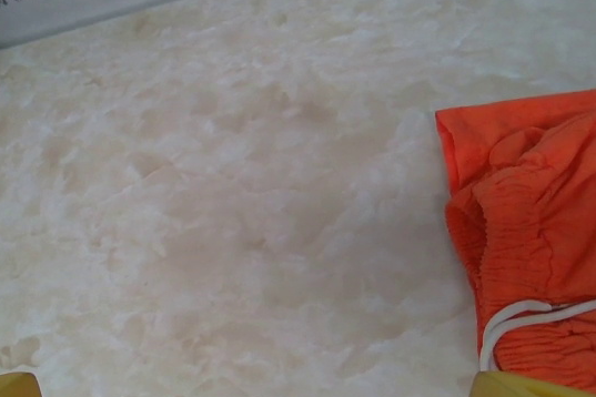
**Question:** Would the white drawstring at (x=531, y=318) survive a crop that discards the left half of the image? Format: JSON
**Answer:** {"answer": "yes"}

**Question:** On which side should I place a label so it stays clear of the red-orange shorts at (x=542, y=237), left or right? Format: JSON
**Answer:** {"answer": "left"}

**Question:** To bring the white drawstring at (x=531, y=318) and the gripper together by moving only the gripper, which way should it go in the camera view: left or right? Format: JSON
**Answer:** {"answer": "right"}

